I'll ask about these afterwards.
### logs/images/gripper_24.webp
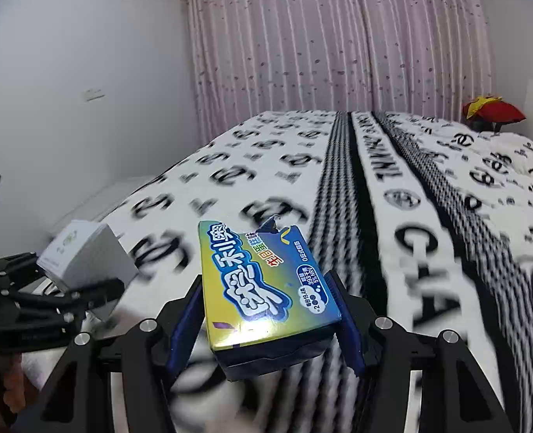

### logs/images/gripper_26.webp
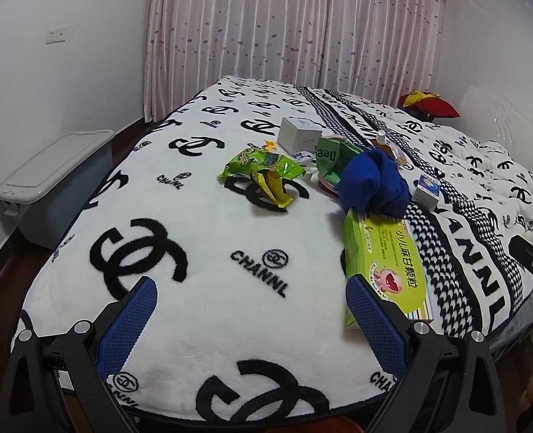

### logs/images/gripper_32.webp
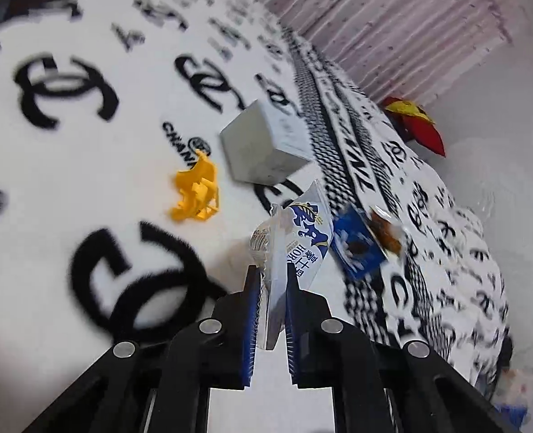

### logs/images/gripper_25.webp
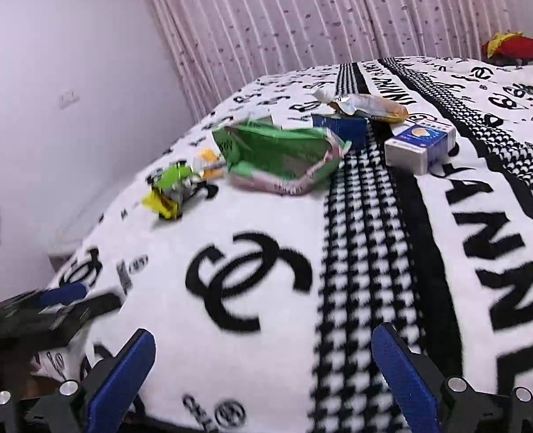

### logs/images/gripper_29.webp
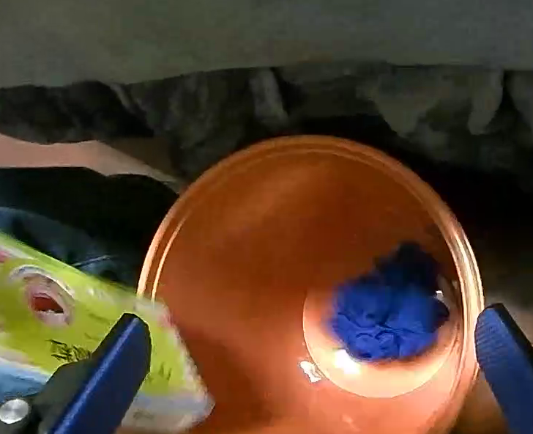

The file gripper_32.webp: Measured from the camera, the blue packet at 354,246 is 31.4cm away.
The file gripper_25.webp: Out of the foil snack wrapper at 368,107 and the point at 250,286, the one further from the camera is the foil snack wrapper at 368,107.
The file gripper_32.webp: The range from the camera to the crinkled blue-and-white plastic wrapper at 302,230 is 16.4cm.
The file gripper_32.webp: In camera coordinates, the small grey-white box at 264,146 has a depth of 24.9cm.
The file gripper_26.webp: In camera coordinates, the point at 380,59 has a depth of 180.5cm.
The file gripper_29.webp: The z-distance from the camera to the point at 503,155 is 22.7cm.
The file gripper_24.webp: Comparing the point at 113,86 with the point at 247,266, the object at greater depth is the point at 113,86.
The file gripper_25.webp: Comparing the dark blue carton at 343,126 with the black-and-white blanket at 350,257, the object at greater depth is the dark blue carton.
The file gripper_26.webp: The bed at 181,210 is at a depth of 28.1cm.
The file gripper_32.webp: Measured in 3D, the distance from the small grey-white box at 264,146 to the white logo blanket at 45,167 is 18.5cm.
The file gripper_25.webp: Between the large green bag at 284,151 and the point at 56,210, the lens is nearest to the large green bag at 284,151.
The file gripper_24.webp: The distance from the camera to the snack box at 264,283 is 10.2cm.
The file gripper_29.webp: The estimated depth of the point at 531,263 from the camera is 41.9cm.
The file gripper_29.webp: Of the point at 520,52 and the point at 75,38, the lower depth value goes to the point at 520,52.
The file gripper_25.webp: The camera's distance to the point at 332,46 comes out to 188.8cm.
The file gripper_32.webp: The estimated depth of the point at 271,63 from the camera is 59.6cm.
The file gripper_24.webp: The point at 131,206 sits 50.4cm from the camera.
